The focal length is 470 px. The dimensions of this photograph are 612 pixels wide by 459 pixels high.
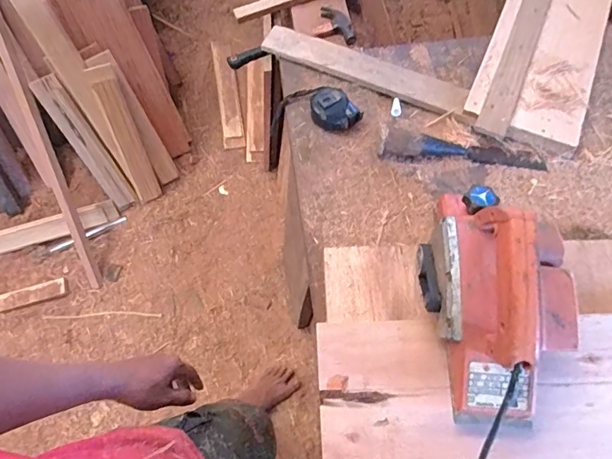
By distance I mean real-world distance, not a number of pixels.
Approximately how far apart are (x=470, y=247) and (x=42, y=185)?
70.38 inches

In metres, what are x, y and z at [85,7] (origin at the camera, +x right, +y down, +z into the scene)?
(-0.662, -0.669, 1.403)

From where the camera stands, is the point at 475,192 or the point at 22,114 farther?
the point at 22,114

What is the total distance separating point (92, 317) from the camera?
1.557m

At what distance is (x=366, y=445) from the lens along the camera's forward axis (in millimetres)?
484

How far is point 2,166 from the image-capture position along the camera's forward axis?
1701 millimetres

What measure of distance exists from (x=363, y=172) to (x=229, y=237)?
1.056 meters

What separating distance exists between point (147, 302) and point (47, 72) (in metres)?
0.779

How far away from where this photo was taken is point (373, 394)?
50.6 centimetres

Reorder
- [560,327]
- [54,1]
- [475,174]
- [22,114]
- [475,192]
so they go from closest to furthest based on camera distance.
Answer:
[560,327] → [475,192] → [475,174] → [54,1] → [22,114]

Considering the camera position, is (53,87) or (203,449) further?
(53,87)

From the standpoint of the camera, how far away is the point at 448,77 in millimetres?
787

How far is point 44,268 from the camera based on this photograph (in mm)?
1663

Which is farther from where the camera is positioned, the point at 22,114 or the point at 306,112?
the point at 22,114

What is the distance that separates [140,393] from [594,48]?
35.31 inches

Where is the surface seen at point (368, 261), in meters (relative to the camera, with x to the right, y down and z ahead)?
(0.080, 0.040, 0.601)

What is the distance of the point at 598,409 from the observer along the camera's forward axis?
0.504 metres

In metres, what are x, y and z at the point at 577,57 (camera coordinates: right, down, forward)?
(0.458, -0.290, 0.797)

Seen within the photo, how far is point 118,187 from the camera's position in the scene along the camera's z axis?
5.502 ft

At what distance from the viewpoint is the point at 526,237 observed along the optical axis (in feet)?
1.386

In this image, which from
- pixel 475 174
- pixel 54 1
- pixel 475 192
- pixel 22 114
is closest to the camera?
pixel 475 192

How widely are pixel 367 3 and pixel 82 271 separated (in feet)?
4.802

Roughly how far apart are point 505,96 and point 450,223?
325 mm
